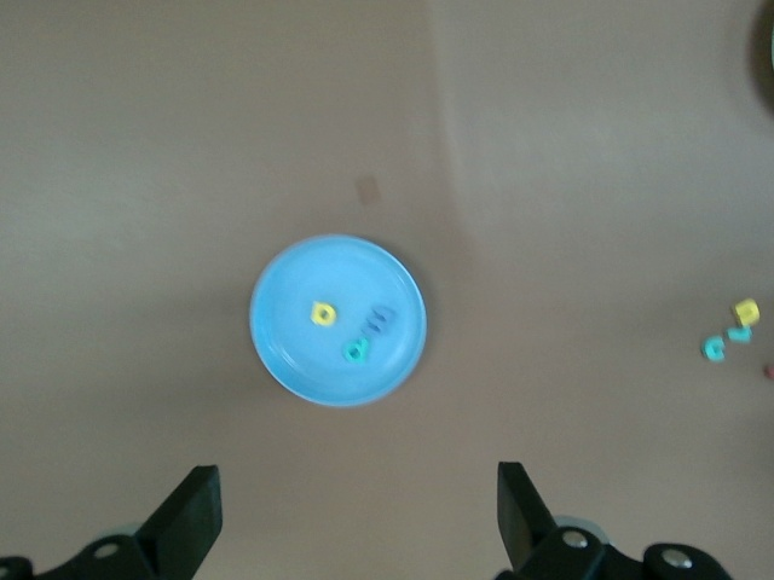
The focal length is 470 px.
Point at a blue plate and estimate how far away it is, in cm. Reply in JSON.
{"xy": [336, 308], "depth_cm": 55.0}
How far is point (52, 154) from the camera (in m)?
0.522
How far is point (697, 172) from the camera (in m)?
0.532
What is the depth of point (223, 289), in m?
0.550
